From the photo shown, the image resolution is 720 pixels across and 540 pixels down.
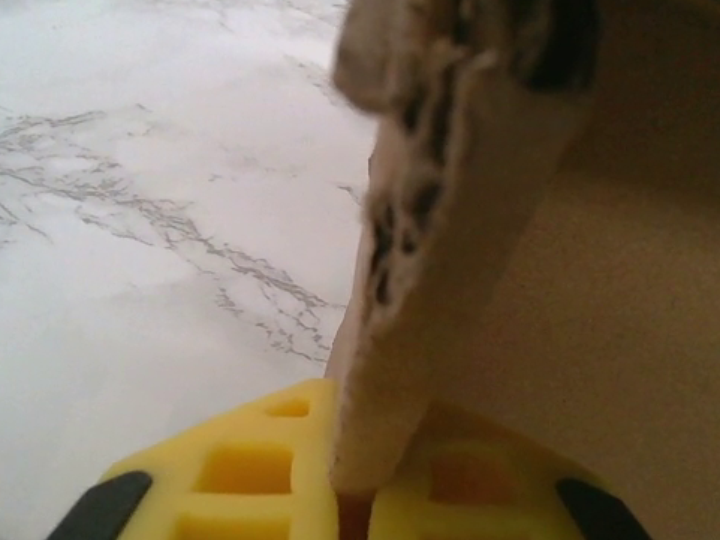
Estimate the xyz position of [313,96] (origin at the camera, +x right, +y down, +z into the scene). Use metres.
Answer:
(-0.021, -0.078, 0.258)

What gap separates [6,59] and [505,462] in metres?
0.274

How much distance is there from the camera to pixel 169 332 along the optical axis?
0.187 m

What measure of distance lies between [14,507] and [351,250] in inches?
4.97

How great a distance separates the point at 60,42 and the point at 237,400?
193 millimetres

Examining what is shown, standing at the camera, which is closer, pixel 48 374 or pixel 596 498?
pixel 596 498

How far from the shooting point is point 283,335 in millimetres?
192

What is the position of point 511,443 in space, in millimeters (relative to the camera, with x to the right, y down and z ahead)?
(18, 21, 73)

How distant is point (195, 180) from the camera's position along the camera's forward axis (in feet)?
0.733

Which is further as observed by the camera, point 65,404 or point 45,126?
point 45,126

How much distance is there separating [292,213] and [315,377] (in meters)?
0.066

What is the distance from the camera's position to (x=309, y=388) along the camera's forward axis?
0.088m

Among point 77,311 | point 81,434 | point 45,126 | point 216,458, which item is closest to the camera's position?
point 216,458

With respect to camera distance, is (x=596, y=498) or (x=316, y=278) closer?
(x=596, y=498)

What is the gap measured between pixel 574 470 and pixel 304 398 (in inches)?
1.45

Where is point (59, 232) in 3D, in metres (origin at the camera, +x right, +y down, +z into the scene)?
(-0.106, -0.013, 0.203)

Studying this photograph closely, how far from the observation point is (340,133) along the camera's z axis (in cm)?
24.6

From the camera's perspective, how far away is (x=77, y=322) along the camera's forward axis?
18.6 cm

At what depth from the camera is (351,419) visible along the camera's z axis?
63mm

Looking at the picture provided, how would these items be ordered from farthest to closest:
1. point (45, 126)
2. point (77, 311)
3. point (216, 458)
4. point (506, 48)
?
point (45, 126)
point (77, 311)
point (216, 458)
point (506, 48)

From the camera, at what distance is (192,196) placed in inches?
8.61

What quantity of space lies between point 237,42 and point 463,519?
261 millimetres

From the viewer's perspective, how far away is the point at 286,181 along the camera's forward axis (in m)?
0.228
